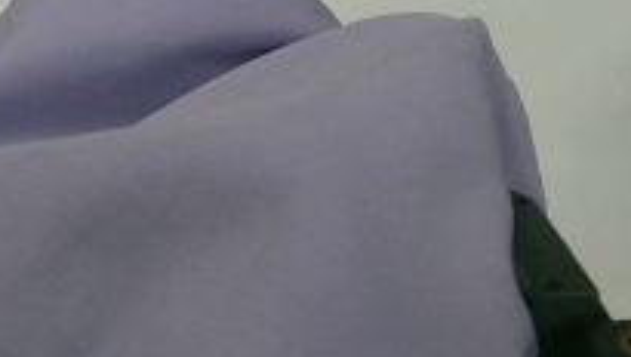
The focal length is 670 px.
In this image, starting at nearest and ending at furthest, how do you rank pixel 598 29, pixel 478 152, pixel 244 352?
pixel 244 352
pixel 478 152
pixel 598 29

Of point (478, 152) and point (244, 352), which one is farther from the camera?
point (478, 152)

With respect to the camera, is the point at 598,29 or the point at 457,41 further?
the point at 598,29

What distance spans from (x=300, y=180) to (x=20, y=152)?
4.0 centimetres

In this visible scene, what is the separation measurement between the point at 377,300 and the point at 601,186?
232 millimetres

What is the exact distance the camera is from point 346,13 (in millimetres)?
330

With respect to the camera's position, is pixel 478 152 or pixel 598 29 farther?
pixel 598 29

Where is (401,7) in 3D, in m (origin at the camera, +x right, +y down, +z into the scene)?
(0.043, -0.085, 0.332)

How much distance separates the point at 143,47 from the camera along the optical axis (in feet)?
0.392

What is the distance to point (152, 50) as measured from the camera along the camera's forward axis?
0.393ft

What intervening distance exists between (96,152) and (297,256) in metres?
0.032

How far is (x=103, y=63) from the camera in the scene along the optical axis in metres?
0.118

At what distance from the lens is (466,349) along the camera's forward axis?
0.074 metres

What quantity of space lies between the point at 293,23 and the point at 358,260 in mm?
75

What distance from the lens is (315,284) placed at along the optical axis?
7.4cm

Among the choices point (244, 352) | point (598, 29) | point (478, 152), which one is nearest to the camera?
point (244, 352)

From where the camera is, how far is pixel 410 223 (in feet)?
0.269

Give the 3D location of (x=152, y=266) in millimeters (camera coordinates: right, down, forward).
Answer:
(-20, 11, 83)

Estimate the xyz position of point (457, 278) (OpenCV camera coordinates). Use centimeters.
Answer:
(1.7, 1.2, 8.0)

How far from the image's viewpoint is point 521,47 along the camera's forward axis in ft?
1.041

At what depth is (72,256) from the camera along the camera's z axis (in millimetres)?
86

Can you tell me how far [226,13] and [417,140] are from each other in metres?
0.057
